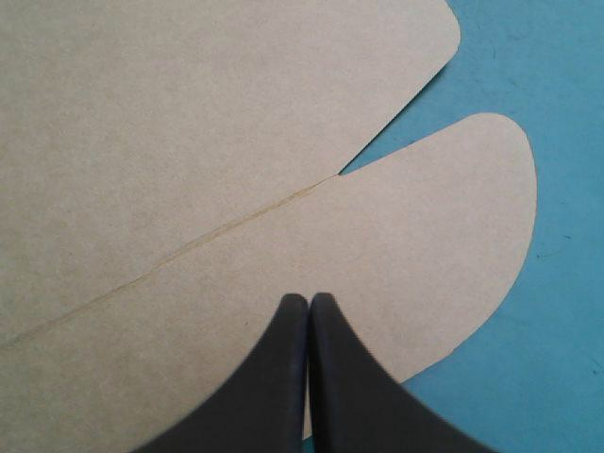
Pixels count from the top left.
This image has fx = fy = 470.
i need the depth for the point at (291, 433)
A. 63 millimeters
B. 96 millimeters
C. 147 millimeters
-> A.
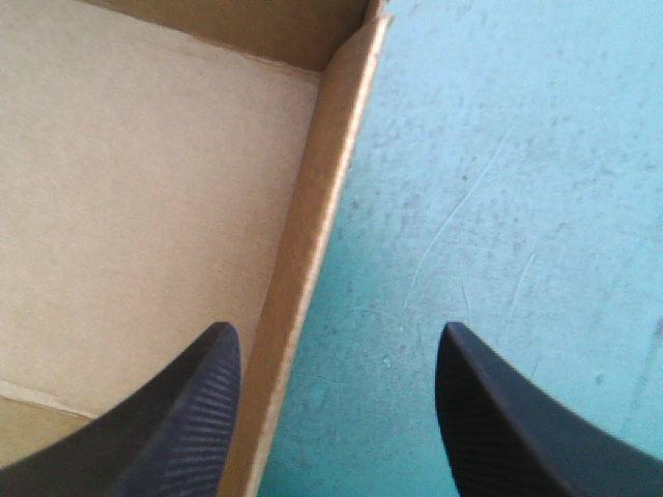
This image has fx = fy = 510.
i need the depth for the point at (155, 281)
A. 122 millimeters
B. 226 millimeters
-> B.
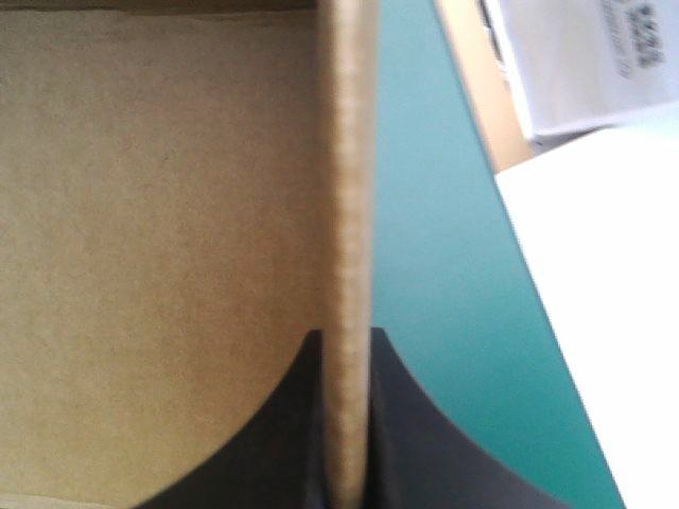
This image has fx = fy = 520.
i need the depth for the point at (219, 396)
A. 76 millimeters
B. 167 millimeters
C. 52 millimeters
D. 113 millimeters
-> B.
